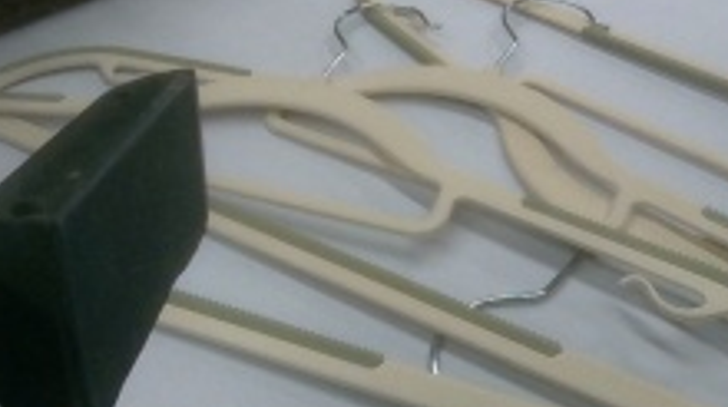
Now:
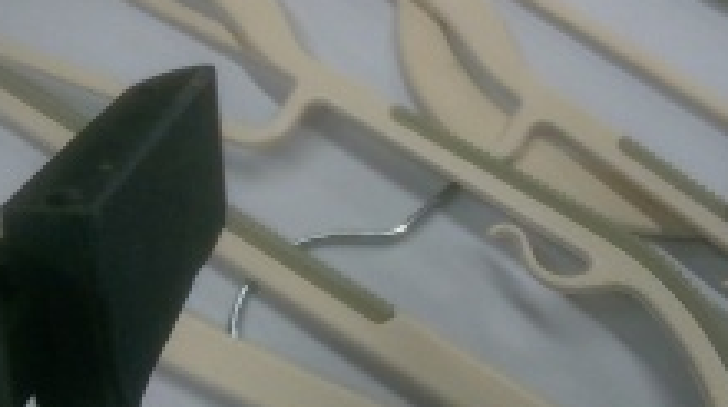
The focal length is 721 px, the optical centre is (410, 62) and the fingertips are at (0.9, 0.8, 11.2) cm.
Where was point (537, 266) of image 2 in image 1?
[663, 303]
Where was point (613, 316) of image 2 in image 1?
[727, 342]
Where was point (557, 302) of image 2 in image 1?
[681, 336]
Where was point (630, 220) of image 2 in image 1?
[726, 269]
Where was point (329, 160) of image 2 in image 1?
[475, 244]
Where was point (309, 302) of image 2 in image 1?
[492, 346]
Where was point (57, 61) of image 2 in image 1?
[237, 183]
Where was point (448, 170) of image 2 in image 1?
[576, 239]
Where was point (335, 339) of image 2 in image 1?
[520, 371]
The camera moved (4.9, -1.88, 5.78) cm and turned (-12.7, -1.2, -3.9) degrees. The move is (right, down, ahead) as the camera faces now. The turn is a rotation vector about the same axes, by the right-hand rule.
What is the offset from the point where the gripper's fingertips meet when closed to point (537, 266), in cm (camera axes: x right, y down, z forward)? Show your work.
In image 1: (663, 303)
Lens distortion: small
Corrected for the turn = (663, 303) rotated by (12.7, 1.2, 3.9) degrees = (656, 152)
Disparity in x = 656 - 537 = 119 px
Pixels from centre = 656 - 410 = 246 px
Depth = (focal length * move right - pixels from centre * move ahead) / disparity = (721 * 4.9 - 246 * 5.78) / 119 = (3532.9 - 1421.88) / 119 = 2111.02 / 119 = 17.7 cm
Right of the camera = (x - centre x) * depth / focal length = (537 - 410) * 17.7 / 721 = 3.1 cm
Down from the camera = (y - centre y) * depth / focal length = (266 - 62) * 17.7 / 721 = 5.0 cm
Offset = (right, down, depth) - fingertips = (3.1, 5.0, 17.7) - (0.9, 0.8, 11.2) = (2.2, 4.2, 6.5) cm
Between the fingers? no
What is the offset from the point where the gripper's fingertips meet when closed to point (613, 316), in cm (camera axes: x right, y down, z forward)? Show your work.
In image 1: (727, 342)
Lens distortion: small
Corrected for the turn = (727, 342) rotated by (12.7, 1.2, 3.9) degrees = (712, 192)
Disparity in y = 192 - 316 = -124 px
Pixels from centre = 192 - 62 = 130 px
Depth = (focal length * move down - pixels from centre * move ahead) / disparity = (721 * (-1.88) - 130 * 5.78) / (-124) = (-1355.48 - 751.4) / (-124) = -2106.88 / (-124) = 17.0 cm
Right of the camera = (x - centre x) * depth / focal length = (613 - 410) * 17.0 / 721 = 4.8 cm
Down from the camera = (y - centre y) * depth / focal length = (316 - 62) * 17.0 / 721 = 6.0 cm
Offset = (right, down, depth) - fingertips = (4.8, 6.0, 17.0) - (0.9, 0.8, 11.2) = (3.9, 5.2, 5.8) cm
Between the fingers? no
